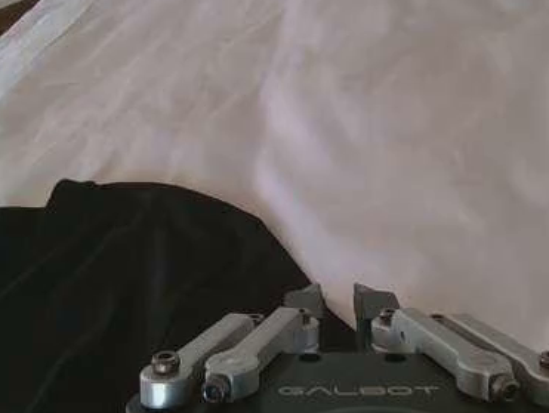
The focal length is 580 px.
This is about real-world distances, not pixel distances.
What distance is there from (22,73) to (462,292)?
672 millimetres

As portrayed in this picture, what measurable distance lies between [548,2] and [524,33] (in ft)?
0.138

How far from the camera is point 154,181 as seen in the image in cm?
43.7

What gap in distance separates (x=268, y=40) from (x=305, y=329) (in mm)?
423

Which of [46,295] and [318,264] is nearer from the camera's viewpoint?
[318,264]

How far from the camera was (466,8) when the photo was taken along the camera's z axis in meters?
0.436

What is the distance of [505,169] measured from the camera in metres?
0.301

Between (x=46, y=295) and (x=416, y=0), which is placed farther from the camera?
(x=416, y=0)

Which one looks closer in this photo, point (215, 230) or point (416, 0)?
point (215, 230)

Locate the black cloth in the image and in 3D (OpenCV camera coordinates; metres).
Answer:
(37,329), at (-0.141, 0.073, 0.359)

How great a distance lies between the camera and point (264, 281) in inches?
12.50

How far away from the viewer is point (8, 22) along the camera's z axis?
1542 mm

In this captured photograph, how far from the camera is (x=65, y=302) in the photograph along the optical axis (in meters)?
0.366

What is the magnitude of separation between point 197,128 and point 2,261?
0.563 feet

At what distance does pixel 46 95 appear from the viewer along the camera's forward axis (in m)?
0.674

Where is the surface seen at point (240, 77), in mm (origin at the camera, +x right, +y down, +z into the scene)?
(-30, -114, 508)

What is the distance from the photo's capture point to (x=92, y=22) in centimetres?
83.0

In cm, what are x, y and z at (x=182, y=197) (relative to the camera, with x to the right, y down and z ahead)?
(-6.1, -0.6, 39.3)
